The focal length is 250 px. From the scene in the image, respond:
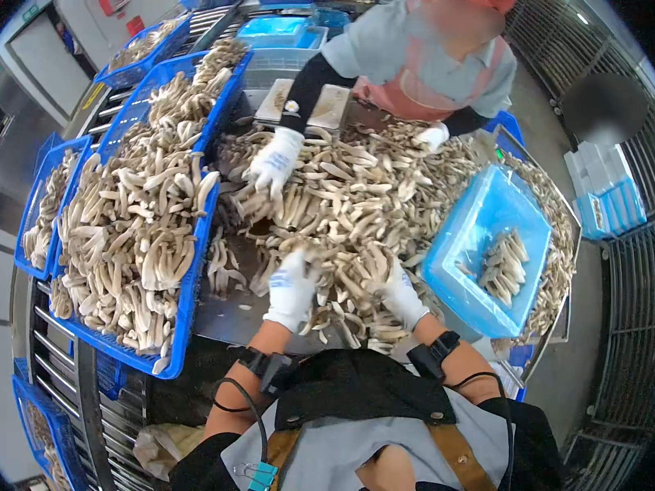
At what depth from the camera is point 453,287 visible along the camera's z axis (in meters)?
0.547

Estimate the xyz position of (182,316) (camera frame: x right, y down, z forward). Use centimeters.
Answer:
(-28.3, 13.8, 42.1)

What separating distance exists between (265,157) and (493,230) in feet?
2.272

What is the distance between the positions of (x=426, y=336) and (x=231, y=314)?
1.571ft

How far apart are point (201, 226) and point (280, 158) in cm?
22.1

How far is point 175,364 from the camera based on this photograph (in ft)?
1.308

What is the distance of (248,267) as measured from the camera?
2.192 ft

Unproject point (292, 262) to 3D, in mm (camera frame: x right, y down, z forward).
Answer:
(-61, 30, 433)

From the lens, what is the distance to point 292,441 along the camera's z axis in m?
0.193

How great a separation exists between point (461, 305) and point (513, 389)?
761mm

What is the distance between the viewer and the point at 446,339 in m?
0.375

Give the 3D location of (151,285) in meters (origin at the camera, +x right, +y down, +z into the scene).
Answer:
(-0.355, 0.079, 0.413)

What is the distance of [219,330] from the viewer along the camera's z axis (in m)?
0.601

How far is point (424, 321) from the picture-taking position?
0.399m

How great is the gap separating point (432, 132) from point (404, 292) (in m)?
0.442

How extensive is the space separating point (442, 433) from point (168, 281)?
1.692 feet

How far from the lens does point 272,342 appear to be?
39.0cm

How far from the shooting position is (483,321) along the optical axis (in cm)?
54.6
